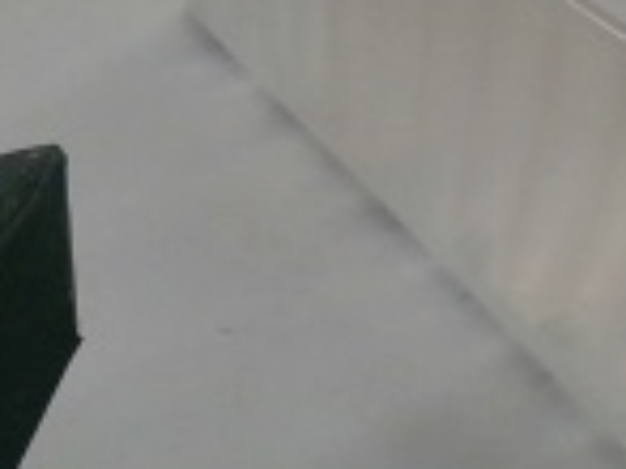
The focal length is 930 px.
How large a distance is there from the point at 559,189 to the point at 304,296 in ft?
0.23

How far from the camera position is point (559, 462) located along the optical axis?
0.19m

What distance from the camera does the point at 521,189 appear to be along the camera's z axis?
0.563 ft

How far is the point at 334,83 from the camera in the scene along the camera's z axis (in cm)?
21.6

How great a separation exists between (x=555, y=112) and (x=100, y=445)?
0.358ft

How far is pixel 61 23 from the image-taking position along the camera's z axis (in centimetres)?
27.3

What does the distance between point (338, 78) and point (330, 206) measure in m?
0.03

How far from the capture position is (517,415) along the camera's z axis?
0.20 meters

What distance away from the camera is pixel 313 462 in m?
0.19

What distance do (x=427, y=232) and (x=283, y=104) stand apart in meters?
0.06

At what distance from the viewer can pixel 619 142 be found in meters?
0.14

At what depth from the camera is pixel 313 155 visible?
0.24m

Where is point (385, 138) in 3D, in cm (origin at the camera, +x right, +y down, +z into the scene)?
(1.6, -2.2, 20.8)

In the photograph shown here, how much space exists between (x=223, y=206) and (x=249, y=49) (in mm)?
47

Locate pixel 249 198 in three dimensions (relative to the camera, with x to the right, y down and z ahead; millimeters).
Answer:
(-16, -9, 231)

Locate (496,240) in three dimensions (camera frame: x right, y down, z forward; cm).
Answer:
(3.7, 0.1, 18.9)

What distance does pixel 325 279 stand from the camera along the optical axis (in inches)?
8.51
